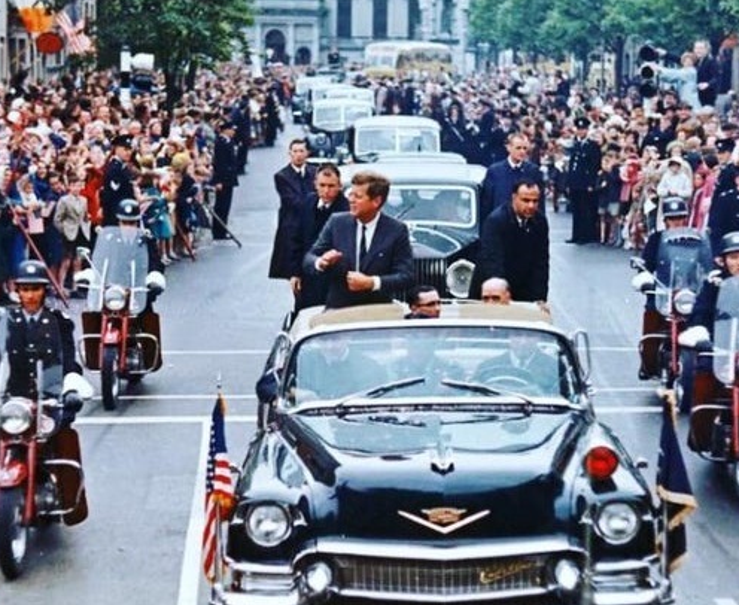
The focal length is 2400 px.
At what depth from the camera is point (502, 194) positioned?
983 inches

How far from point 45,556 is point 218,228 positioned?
2534cm

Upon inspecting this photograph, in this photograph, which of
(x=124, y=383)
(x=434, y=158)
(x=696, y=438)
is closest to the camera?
(x=696, y=438)

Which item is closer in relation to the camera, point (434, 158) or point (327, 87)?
point (434, 158)

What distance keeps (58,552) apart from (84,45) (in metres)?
41.2

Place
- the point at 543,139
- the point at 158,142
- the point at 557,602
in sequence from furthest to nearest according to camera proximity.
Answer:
the point at 543,139 → the point at 158,142 → the point at 557,602

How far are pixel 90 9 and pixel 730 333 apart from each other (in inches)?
2071

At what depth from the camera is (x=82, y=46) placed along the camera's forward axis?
54532 millimetres

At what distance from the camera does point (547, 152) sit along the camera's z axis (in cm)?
4772

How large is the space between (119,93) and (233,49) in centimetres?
699

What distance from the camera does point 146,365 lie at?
21.1m

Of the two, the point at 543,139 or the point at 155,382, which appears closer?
the point at 155,382

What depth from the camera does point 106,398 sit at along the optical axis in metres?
20.2

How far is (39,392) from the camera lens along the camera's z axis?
1438 centimetres

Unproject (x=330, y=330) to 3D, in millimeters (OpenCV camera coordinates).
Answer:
(-210, 147, 12794)

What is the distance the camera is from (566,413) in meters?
12.2

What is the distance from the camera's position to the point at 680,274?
20336 millimetres

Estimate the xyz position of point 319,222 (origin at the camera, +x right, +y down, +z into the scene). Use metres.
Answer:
(-0.41, -0.66, 19.89)

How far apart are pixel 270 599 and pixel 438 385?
1970mm

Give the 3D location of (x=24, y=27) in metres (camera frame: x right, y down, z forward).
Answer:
(-8.30, -6.61, 57.97)

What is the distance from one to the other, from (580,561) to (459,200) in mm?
14635

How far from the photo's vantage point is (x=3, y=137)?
1282 inches

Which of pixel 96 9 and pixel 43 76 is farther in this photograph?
pixel 43 76
